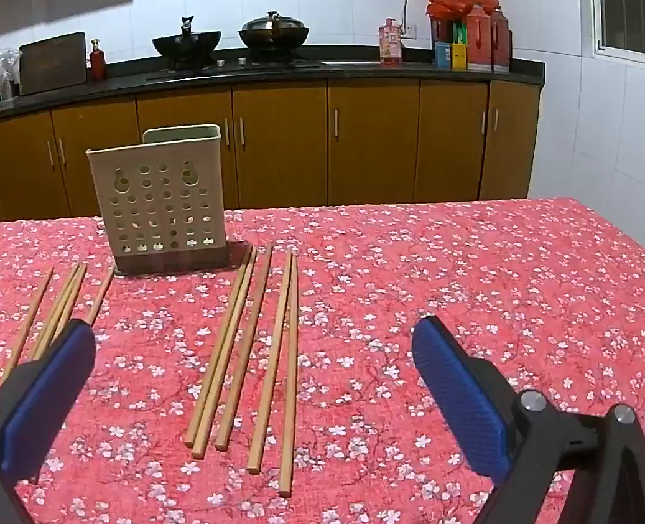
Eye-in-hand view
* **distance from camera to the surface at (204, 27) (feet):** 5
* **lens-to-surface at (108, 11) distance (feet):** 5
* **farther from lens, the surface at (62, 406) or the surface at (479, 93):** surface at (479, 93)
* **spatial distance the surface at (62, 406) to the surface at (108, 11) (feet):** 7
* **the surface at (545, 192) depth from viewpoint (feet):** 6
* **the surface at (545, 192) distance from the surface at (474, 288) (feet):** 6
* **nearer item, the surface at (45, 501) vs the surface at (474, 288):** surface at (45, 501)
